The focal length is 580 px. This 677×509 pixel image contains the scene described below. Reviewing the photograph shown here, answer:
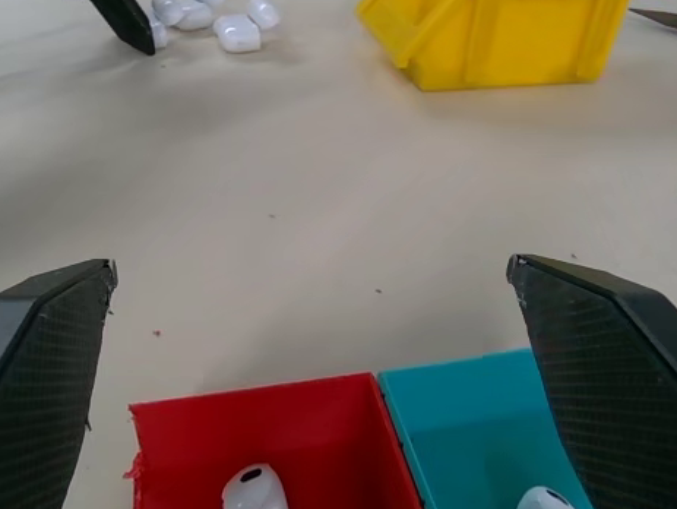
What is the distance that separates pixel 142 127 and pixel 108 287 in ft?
0.93

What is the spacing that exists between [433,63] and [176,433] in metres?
0.33

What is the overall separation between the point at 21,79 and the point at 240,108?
17.8 cm

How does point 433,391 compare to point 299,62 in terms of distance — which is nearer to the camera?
point 433,391

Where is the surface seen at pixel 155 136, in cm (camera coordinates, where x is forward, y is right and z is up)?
(34.6, -11.4, 7.4)

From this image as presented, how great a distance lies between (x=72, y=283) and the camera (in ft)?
0.28

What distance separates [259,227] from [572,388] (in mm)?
208

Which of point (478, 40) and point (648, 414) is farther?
point (478, 40)

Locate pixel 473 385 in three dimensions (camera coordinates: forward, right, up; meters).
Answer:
(0.188, 0.043, -0.042)

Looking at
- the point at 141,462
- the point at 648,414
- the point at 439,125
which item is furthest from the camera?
the point at 439,125

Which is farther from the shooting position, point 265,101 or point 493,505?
point 265,101

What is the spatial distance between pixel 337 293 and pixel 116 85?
10.50 inches

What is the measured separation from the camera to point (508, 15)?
404mm

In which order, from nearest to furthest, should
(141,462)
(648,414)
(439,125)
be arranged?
(648,414) < (141,462) < (439,125)

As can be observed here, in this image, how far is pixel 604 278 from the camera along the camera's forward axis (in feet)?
0.28

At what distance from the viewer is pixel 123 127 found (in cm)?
35.3

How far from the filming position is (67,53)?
44.9cm

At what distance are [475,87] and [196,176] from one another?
0.23 metres

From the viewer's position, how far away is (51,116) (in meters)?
0.36

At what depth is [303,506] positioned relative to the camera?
0.17m

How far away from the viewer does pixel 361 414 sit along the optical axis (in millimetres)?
179

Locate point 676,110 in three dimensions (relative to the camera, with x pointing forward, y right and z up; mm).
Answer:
(412, 234, 100)

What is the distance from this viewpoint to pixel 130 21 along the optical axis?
1.456ft
